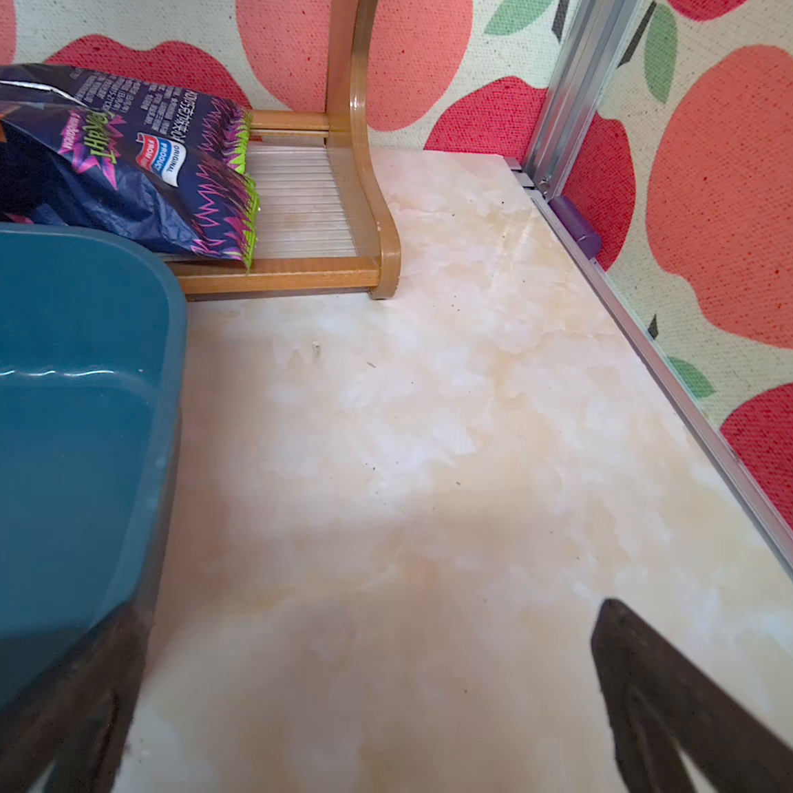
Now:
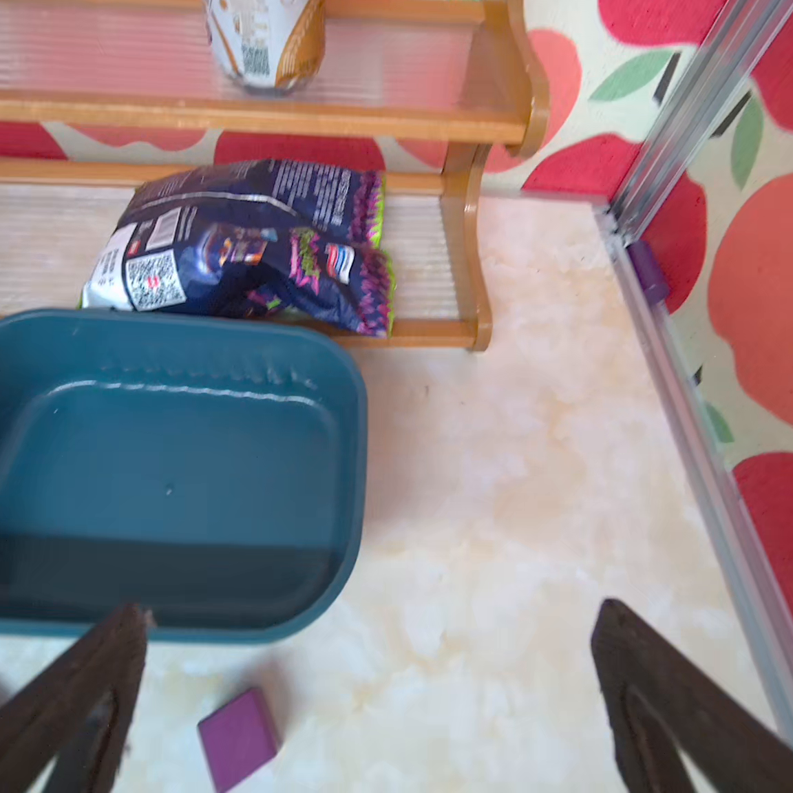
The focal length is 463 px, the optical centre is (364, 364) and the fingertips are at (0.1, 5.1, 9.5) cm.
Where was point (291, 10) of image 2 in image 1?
out of view
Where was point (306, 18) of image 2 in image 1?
out of view
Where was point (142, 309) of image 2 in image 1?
out of view
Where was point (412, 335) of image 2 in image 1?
[288, 271]
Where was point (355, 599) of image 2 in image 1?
[186, 712]
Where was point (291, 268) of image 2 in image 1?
[63, 142]
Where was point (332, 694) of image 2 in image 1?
out of view
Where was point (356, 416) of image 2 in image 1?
[163, 350]
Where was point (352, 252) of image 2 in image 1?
[182, 150]
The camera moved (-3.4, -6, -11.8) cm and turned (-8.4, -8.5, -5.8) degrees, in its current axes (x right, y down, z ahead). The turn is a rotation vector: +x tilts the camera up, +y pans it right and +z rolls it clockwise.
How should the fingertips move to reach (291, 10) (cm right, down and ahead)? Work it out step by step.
Match in image 1: out of view, so can't triangulate
Depth by eye ≈ 22.9 cm
Right of the camera ≈ -3.6 cm
Down from the camera ≈ -16.3 cm
Offset = (right, down, depth) - fingertips = (-3.6, -16.3, 22.9) - (0.1, 5.1, 9.5) = (-3.7, -21.4, 13.4) cm
Would closing now pinch that exact spot? no
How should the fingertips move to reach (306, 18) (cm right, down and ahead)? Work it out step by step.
Match in image 1: out of view, so can't triangulate
Depth by eye ≈ 23.5 cm
Right of the camera ≈ -3.0 cm
Down from the camera ≈ -16.4 cm
Offset = (right, down, depth) - fingertips = (-3.0, -16.4, 23.5) - (0.1, 5.1, 9.5) = (-3.1, -21.5, 14.0) cm
Would closing now pinch that exact spot? no
